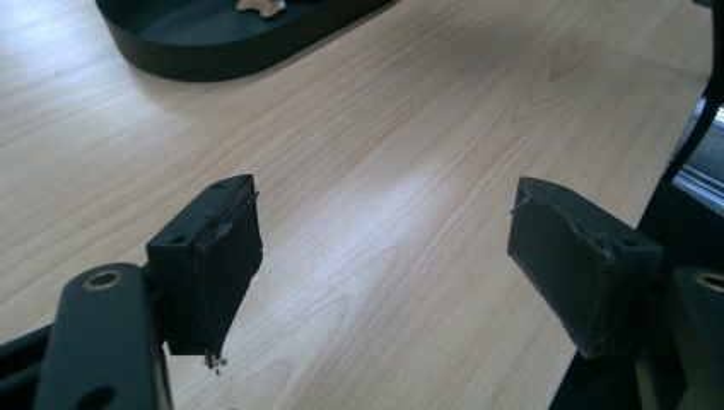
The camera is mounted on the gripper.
Question: Measure the straight-line distance from the tray @ [205, 46] to pixel [511, 315]. [centimetres]
Answer: 24.9 centimeters.

Question: Which one is more in the foreground, pixel [364, 386] or the tray @ [205, 46]?
Answer: Pixel [364, 386].

Question: Checking: how far is pixel [511, 315] from my camera right now (centimetres)?
Answer: 18.6 centimeters.

